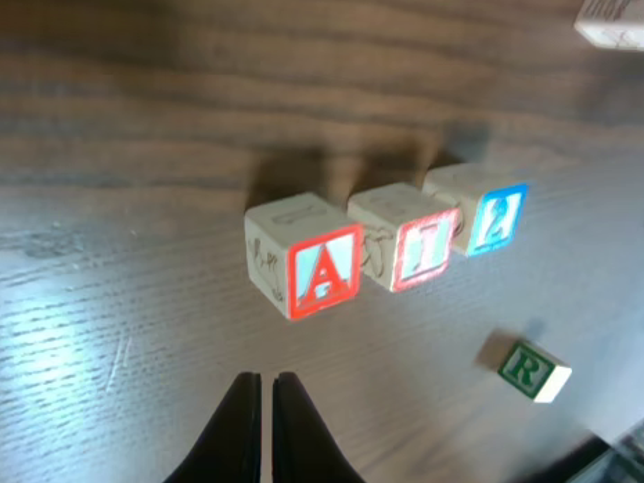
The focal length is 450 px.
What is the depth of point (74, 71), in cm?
11.7
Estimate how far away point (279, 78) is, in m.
0.147
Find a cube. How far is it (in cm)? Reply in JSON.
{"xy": [302, 234], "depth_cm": 14.3}
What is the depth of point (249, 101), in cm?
14.6
